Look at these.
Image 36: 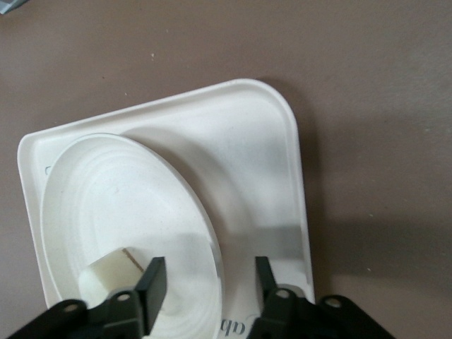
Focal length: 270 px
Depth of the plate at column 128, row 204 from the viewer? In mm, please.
Around 235mm
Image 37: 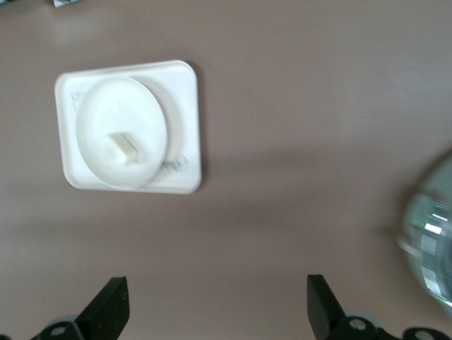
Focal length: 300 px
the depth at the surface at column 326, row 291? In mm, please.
Around 127mm
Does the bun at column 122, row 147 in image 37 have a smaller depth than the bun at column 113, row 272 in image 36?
No
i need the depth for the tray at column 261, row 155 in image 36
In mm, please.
Around 170mm
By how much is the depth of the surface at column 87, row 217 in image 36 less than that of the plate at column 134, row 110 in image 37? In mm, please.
291mm
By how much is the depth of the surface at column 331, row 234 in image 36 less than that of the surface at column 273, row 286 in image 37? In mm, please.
346mm
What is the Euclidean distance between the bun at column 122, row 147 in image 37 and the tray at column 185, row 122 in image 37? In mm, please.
Around 125mm
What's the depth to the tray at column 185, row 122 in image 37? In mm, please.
Around 518mm
